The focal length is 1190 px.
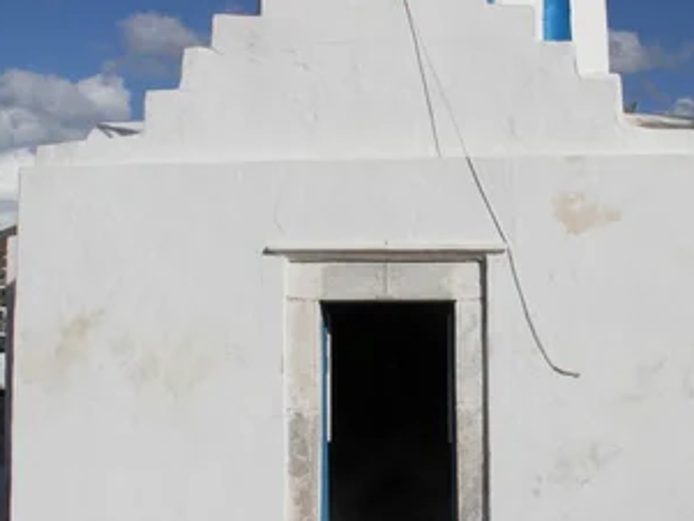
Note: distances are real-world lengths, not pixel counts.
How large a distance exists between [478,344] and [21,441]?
291 centimetres

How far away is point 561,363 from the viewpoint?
7128 mm

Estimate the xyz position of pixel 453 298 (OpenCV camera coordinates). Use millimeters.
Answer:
(651, 232, 7250)

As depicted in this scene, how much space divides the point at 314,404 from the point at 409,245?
3.76ft

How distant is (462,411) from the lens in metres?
7.24

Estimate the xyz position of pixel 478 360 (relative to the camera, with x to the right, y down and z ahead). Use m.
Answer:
(0.80, 0.61, 7.22)

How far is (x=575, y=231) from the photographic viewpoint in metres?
7.14

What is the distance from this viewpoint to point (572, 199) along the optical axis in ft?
23.4

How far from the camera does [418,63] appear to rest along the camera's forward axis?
7.39m

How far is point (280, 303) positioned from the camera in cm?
735

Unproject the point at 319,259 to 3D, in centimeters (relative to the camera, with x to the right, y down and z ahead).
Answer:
(-17, -1, 737)

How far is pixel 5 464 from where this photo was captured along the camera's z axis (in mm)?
11514

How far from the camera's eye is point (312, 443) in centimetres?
739

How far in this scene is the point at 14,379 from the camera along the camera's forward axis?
7653 mm
